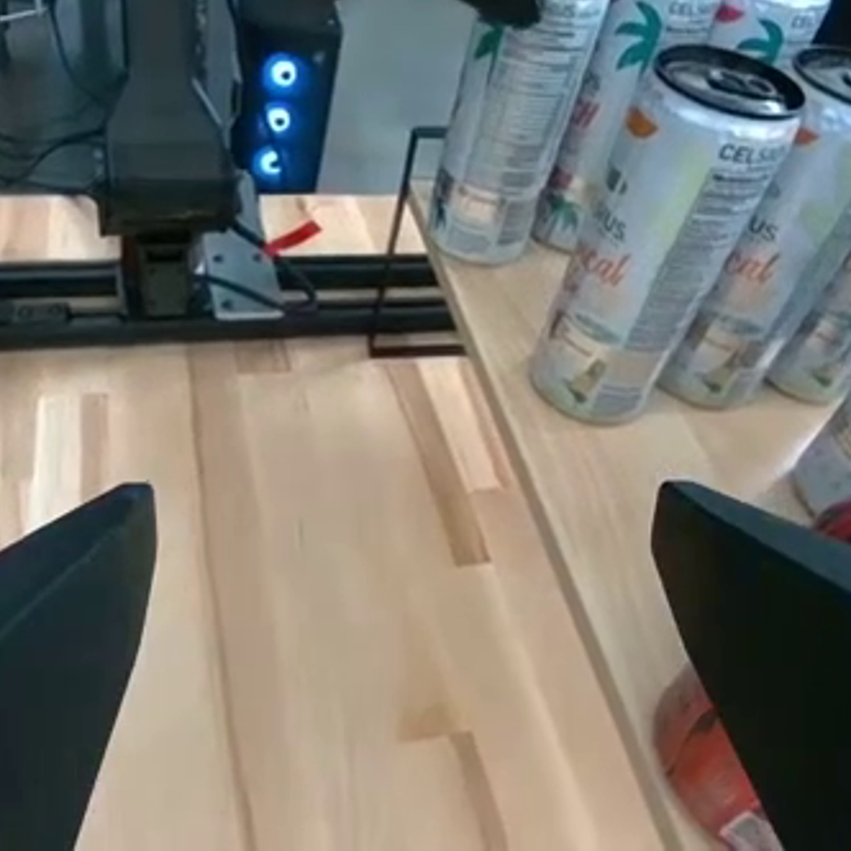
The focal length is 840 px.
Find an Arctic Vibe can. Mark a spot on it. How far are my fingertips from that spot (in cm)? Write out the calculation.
Where the fingertips would meet: pixel (426, 525), depth ≈ 10.9 cm
Arctic Vibe can: pixel (524, 65), depth ≈ 37.8 cm
Forward = object depth − fingertip depth = 37.8 − 10.9 = 26.9 cm
Right of the fingertips ≈ 7.1 cm
Down from the fingertips ≈ -16.3 cm
Distance = √(forward² + right² + down²) = √(26.9² + 7.1² + (-16.3)²) = 32.2 cm
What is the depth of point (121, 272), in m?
0.58
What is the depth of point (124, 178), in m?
0.49
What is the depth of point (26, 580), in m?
0.08
